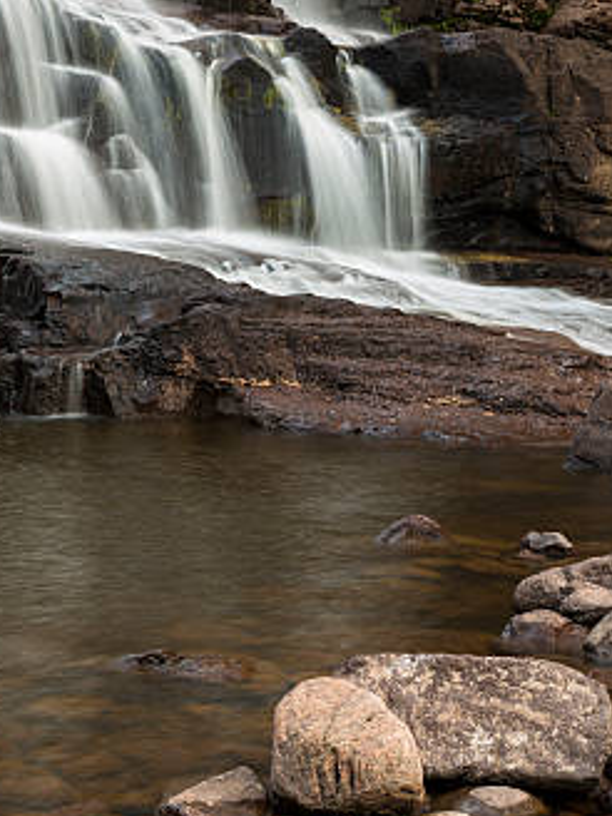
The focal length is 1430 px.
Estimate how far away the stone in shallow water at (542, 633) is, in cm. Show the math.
Opposite edges: (503, 629), (585, 638)
True span: about 29.5 cm
Apparent span = sqrt((585 - 503)^2 + (638 - 629)^2) = 82 px
Depth = focal length * true span / apparent span = 1430 * 29.5 / 82 = 514.5 cm
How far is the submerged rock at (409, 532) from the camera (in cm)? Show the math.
Opposite edges: (376, 537), (441, 528)
True span: about 31.0 cm
Apparent span = sqrt((441 - 376)^2 + (537 - 528)^2) = 66 px
Depth = focal length * true span / apparent span = 1430 * 31.0 / 66 = 671.7 cm
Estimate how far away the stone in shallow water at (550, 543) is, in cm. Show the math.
Opposite edges: (520, 543), (573, 545)
True span: about 24.5 cm
Apparent span = sqrt((573 - 520)^2 + (545 - 543)^2) = 53 px
Depth = focal length * true span / apparent span = 1430 * 24.5 / 53 = 661.0 cm
